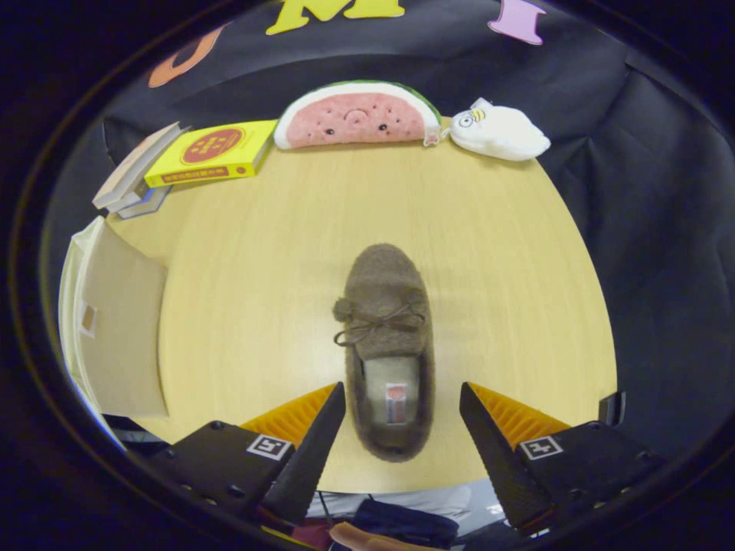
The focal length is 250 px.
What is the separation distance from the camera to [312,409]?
0.367 feet

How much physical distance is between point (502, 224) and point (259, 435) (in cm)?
40.9

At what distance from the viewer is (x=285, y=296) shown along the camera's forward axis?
28.9 centimetres

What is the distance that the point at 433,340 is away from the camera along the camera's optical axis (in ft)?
0.864

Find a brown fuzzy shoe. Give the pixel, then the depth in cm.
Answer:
[387,348], 19.8 cm

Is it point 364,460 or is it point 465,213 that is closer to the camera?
point 364,460

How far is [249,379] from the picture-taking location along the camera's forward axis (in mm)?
239

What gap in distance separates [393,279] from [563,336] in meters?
0.267

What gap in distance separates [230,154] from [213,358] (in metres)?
0.385

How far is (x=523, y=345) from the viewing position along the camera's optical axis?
0.256 m

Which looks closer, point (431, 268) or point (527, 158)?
point (431, 268)

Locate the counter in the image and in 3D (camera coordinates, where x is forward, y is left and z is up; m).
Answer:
(259,268), at (0.306, 0.144, 0.011)

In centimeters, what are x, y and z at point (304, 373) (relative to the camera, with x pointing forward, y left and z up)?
(24.6, 7.4, -12.2)

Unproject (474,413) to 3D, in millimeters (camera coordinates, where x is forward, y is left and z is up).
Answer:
(107, -56, -90)

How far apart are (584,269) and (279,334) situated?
48.3 cm

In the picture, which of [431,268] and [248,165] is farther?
[248,165]

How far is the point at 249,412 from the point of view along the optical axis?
218mm

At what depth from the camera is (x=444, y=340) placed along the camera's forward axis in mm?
263

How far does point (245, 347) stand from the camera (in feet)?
0.847
